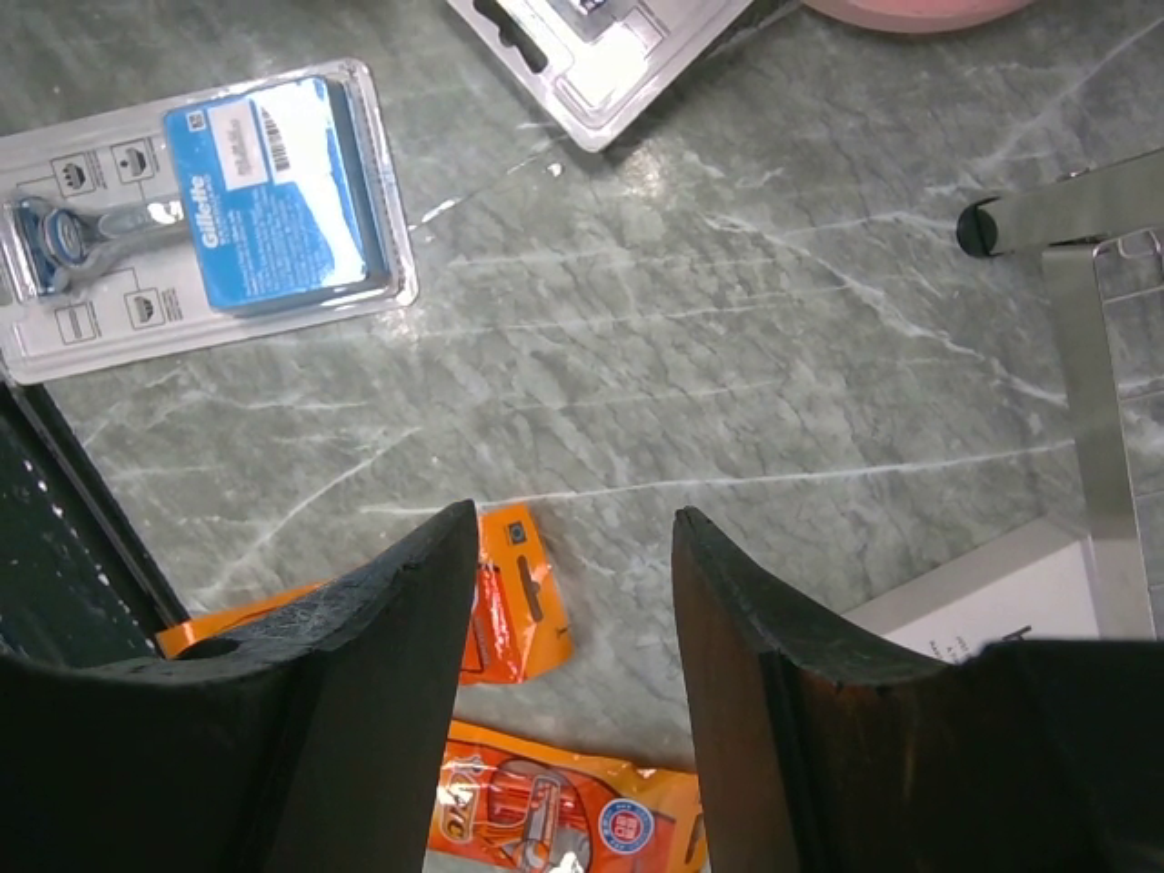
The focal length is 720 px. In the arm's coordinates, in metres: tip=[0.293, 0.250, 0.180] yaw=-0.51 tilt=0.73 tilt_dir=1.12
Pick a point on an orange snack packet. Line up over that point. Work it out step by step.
Orange snack packet: at (522, 804)
Spot straight below the gripper: (608, 419)
Error right in the picture ≈ -0.040 m
Error up in the picture ≈ -0.179 m
Picture right, in the arm's axes = (cos(yaw), sin(yaw)) = (cos(-0.51), sin(-0.51)) = (0.873, -0.488)
Picture up, in the arm's axes = (-sin(yaw), cos(yaw)) = (0.488, 0.873)
Move = error right · picture right + error up · picture up = -0.040 · (0.873, -0.488) + (-0.179) · (0.488, 0.873) = (-0.122, -0.137) m
Target = tip + move = (0.293, 0.250) + (-0.122, -0.137) = (0.171, 0.113) m
Length of the move = √((-0.122)² + (-0.137)²) = 0.183 m
Lined up already (within 0.02 m)? 0.183 ≥ 0.02, so no
